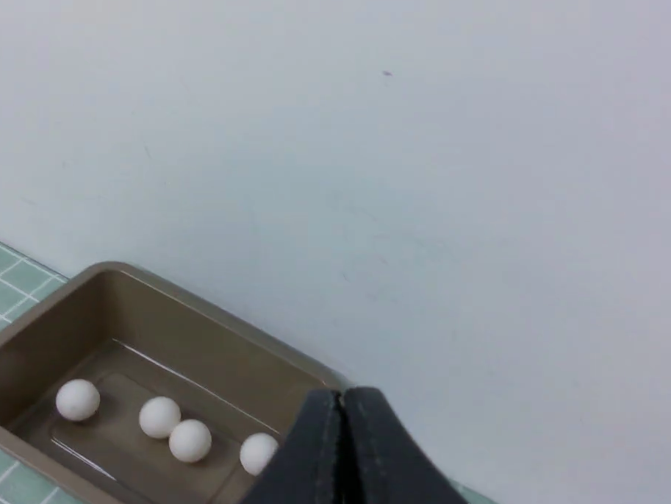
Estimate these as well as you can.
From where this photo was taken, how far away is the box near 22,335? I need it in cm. about 61.8 cm
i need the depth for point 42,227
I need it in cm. about 76.8 cm
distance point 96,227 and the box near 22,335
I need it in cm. about 15.1 cm
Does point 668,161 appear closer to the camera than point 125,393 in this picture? yes
